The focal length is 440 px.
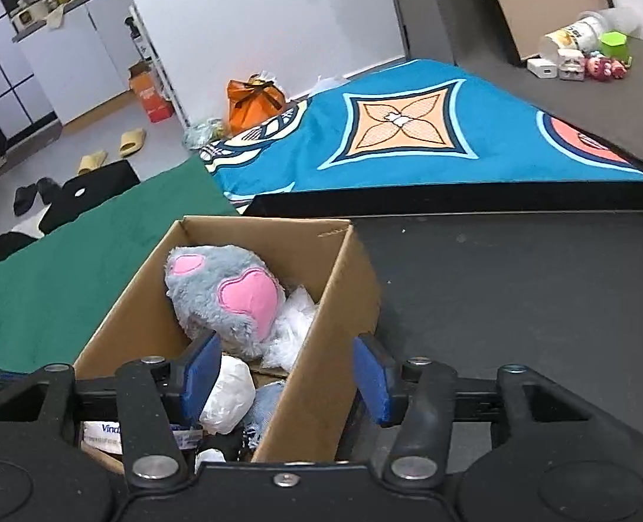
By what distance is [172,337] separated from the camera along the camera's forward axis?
34.2 cm

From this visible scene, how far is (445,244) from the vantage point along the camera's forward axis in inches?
15.23

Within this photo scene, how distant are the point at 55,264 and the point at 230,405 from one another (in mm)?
449

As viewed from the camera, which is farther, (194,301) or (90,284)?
(90,284)

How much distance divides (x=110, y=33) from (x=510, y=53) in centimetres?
239.1

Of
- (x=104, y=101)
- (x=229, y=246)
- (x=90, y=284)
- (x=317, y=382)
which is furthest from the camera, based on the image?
(x=104, y=101)

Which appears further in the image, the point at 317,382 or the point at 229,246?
the point at 229,246

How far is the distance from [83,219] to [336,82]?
107.8cm

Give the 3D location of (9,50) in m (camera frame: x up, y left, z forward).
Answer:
(1.482, 2.202, 2.279)

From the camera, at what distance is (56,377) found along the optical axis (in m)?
0.079

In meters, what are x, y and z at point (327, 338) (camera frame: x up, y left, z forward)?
(-0.045, -0.004, 0.251)

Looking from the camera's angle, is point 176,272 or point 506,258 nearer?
point 176,272

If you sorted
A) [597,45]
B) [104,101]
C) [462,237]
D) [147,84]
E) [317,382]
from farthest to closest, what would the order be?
[104,101] > [147,84] > [597,45] > [462,237] > [317,382]

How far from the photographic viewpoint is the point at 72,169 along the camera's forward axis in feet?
6.558

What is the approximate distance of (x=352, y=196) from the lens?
17.22 inches

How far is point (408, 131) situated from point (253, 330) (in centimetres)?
35.2

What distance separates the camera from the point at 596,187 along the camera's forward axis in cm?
33.6

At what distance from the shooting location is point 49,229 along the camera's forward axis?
1145 mm

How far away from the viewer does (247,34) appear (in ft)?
4.593

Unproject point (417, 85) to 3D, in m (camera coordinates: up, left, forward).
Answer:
(0.259, -0.146, 0.609)

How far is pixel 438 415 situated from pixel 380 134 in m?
0.518

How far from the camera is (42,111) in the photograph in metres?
2.659

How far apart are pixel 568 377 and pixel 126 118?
2.518 meters
